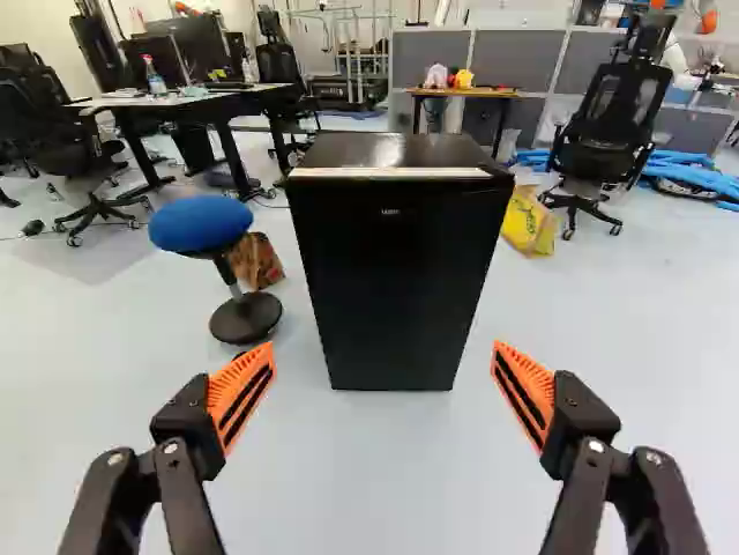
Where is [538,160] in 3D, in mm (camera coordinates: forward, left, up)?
(2868, -1650, 1336)

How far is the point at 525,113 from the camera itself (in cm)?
287.5

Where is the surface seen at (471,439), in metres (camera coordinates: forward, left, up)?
(0.915, -0.302, -0.505)

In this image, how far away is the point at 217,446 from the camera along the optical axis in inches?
4.76

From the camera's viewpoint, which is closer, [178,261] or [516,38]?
[178,261]

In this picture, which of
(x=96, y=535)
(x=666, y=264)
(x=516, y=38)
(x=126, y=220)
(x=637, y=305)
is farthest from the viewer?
(x=516, y=38)

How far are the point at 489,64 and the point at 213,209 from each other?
3092 mm

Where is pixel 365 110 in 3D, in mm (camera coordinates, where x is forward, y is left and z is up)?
(5522, 307, 3563)

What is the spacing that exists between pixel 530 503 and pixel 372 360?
613mm

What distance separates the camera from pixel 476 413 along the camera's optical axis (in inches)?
38.62

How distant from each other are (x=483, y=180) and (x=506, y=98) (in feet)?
9.247

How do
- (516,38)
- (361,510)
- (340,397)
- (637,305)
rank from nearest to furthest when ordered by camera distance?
1. (361,510)
2. (340,397)
3. (637,305)
4. (516,38)

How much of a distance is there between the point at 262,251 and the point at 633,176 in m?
2.298

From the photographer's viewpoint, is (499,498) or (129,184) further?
(129,184)

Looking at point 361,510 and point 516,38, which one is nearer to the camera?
point 361,510

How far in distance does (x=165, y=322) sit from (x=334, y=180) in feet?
4.236

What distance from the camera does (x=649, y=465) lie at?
9.6 cm

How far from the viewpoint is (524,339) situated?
4.048 feet

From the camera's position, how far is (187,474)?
0.095m

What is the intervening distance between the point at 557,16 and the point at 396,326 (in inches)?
336.92

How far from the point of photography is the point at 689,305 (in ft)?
4.601

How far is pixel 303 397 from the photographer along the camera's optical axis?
40.52 inches

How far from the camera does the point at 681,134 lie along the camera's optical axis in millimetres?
2624
